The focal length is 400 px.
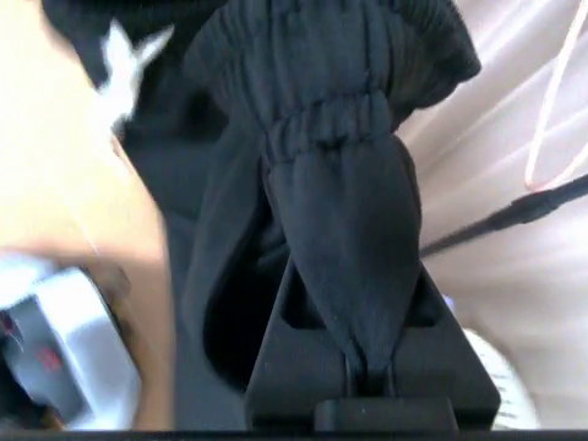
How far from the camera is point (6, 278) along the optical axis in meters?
0.796

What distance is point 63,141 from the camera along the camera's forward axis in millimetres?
1119

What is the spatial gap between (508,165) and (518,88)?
0.608ft

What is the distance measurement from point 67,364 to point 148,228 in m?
0.419

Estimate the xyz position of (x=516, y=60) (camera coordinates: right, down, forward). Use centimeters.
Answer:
(41.5, -29.9, 71.1)

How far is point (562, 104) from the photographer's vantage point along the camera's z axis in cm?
69.3

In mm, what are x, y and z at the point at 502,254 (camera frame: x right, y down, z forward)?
(565, 90, 1041)

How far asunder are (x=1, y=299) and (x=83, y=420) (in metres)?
0.279

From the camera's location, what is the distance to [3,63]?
1131mm

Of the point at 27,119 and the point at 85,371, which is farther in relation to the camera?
the point at 27,119

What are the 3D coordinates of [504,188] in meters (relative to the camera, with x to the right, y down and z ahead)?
(0.495, -0.078, 0.905)

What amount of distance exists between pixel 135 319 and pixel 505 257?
0.989 meters

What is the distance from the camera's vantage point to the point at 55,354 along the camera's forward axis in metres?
0.780

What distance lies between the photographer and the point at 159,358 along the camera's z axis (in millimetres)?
1032

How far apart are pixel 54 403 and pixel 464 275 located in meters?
1.073

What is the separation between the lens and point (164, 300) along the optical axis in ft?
3.521

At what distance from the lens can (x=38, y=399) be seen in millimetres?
769

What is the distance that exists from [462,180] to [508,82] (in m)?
0.305

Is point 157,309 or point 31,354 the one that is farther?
point 157,309

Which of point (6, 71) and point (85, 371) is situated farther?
point (6, 71)

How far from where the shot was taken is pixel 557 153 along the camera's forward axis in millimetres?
754
